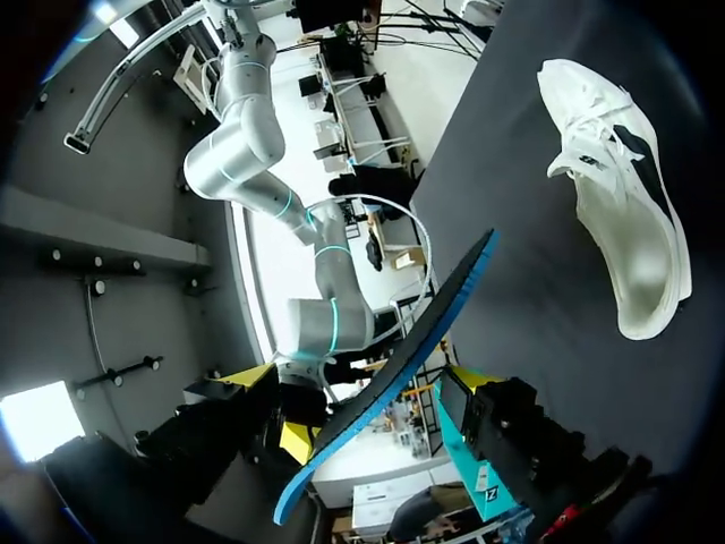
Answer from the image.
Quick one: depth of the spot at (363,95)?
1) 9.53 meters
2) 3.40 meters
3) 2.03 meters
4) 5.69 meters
2
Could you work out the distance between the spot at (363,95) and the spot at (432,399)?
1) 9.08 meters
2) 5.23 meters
2
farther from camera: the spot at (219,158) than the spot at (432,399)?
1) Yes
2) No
2
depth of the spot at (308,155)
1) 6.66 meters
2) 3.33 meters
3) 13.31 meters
2
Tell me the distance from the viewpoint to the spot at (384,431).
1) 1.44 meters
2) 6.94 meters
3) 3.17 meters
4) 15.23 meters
3
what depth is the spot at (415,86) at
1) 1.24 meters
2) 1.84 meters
2
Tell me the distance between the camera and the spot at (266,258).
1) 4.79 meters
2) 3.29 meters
2
